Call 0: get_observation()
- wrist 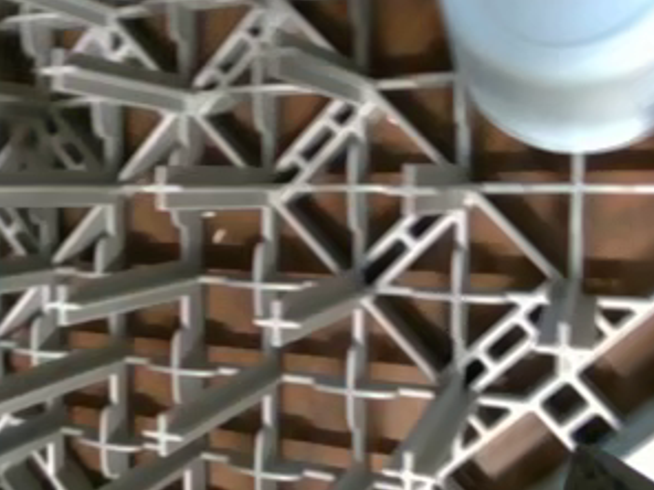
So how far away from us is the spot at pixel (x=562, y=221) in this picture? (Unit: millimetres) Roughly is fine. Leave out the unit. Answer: 254
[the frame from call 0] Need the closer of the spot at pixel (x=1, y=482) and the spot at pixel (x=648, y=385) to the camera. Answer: spot at pixel (x=648, y=385)
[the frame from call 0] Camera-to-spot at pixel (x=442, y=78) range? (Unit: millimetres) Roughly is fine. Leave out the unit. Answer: 251
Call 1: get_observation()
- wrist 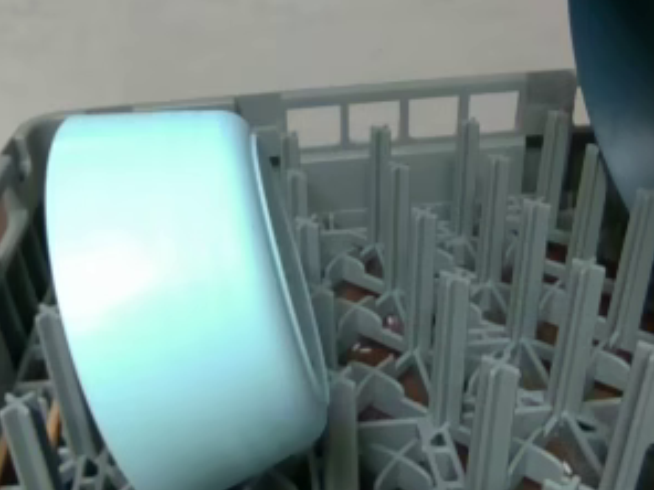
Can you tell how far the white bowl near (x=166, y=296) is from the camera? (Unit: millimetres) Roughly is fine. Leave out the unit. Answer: 156
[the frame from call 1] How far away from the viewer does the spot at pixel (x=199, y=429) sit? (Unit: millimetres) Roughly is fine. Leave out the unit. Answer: 163
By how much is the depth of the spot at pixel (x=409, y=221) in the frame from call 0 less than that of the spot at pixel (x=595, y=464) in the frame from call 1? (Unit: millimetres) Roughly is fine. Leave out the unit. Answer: 41
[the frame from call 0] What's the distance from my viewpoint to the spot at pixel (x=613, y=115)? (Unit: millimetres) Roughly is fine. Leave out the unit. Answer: 187
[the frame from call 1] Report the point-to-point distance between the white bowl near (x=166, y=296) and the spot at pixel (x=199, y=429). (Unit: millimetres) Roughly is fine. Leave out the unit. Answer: 32
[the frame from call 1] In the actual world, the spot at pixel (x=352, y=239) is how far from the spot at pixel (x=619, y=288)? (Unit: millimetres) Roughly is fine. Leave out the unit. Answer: 166
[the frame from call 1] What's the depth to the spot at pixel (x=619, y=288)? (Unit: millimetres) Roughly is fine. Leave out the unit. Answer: 367
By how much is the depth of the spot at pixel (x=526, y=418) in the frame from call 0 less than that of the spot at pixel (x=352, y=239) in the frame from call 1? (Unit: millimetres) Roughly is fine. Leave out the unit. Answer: 208
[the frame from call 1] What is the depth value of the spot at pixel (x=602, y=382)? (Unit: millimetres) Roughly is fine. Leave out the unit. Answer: 357
